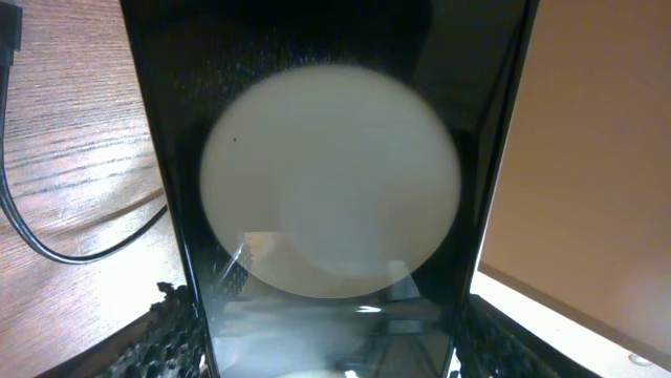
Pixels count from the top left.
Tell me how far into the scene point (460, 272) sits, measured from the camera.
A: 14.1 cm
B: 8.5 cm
B: 8.5 cm
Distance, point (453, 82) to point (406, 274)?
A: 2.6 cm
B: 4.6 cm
B: 4.6 cm
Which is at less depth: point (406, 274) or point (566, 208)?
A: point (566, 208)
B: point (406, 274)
B: point (406, 274)
